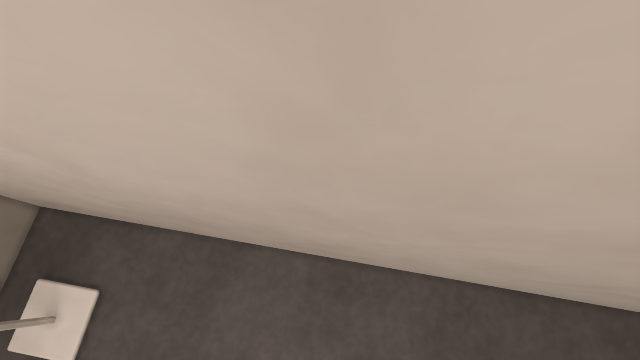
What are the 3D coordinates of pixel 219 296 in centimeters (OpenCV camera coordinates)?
(-48.3, 56.0, 151.6)

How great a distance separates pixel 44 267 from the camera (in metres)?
1.570

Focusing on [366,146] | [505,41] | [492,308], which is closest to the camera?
[505,41]

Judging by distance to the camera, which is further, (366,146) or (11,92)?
(11,92)

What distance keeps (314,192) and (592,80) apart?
37.1 cm

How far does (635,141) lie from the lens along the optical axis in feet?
0.753

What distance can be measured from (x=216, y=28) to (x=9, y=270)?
6.835 ft

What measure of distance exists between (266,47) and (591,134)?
241 millimetres

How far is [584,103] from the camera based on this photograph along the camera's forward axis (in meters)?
0.201

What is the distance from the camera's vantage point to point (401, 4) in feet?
0.513

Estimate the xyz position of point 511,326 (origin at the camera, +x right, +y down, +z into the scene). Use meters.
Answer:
(0.886, 0.677, 1.457)

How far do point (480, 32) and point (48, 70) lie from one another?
1.134 ft

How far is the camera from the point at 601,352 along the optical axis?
4.655 feet

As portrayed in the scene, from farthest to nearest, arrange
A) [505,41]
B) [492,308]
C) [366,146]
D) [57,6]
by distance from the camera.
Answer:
[492,308] → [366,146] → [57,6] → [505,41]

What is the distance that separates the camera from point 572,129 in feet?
0.751

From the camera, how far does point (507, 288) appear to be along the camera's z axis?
1.490 meters

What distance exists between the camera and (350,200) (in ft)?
1.680

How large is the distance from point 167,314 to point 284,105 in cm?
157.3

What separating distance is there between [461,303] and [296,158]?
144.9 cm

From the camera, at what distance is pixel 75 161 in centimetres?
58.5

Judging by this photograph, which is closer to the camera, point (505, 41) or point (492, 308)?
point (505, 41)

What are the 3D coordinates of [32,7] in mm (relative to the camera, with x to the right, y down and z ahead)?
(-187, -112, 205)
